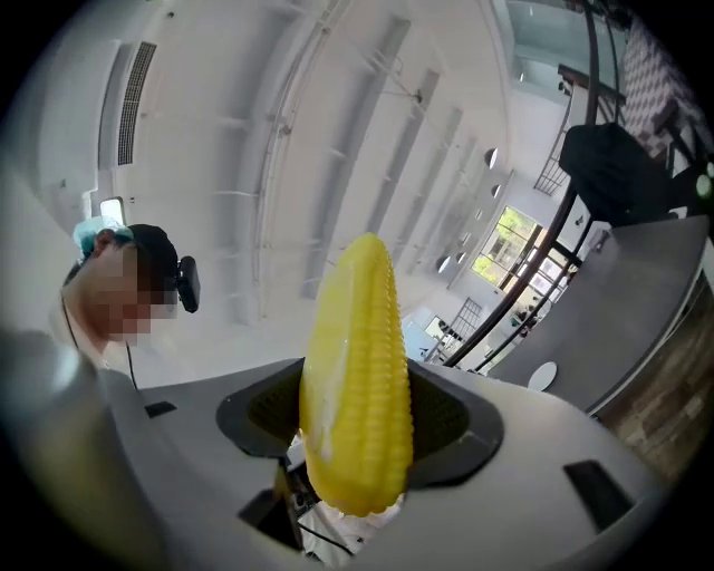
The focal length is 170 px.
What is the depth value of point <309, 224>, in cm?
roughly 224.6 cm
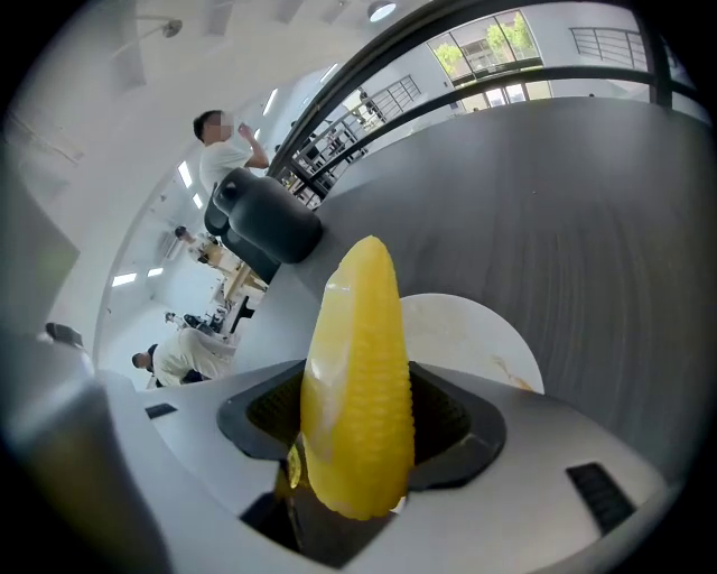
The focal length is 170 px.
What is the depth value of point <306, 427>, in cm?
roughly 7.3 cm
